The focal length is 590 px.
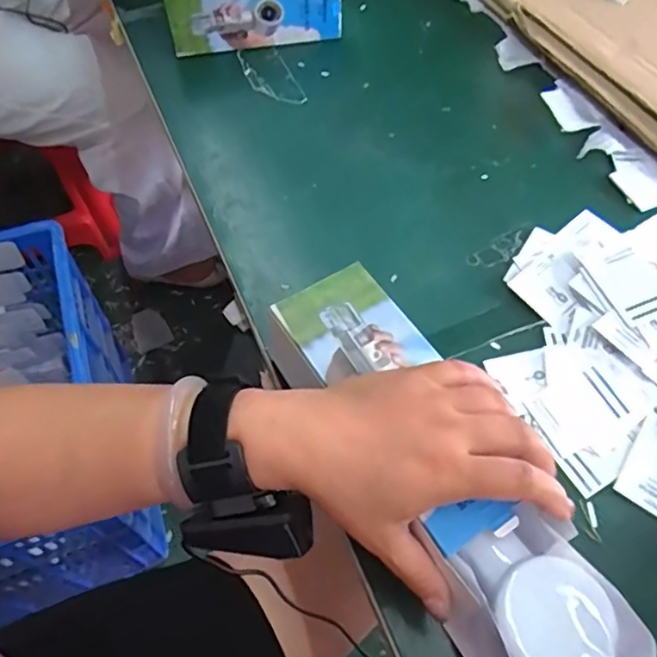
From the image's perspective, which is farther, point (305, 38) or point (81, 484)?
point (305, 38)

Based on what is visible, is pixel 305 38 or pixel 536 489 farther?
pixel 305 38

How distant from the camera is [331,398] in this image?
32.4 centimetres

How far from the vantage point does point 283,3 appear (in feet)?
1.91

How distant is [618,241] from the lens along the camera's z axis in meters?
0.47

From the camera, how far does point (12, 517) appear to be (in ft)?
1.06

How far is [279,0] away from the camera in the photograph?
0.58 metres

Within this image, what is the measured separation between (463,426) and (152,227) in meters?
0.93

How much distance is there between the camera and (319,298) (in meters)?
0.38

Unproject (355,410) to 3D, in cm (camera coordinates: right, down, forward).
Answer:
(1.4, 4.2, 31.1)

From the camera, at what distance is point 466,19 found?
2.164ft

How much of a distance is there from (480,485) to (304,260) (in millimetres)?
249

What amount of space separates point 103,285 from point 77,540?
664mm

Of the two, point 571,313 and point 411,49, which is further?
point 411,49

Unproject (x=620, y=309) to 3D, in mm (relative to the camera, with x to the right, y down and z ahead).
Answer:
(217, -15, 440)

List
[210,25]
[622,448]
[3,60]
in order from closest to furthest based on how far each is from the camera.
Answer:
[622,448] < [210,25] < [3,60]

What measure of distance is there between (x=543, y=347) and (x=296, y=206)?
23.5cm

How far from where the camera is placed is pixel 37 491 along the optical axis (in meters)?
0.32

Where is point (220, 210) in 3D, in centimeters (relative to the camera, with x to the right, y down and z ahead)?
(-9.5, -10.4, 51.3)

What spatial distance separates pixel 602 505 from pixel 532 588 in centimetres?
11.4

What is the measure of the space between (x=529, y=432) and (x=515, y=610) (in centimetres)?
8.7

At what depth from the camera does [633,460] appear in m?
0.40

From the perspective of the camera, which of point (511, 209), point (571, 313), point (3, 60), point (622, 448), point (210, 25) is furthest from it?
point (3, 60)
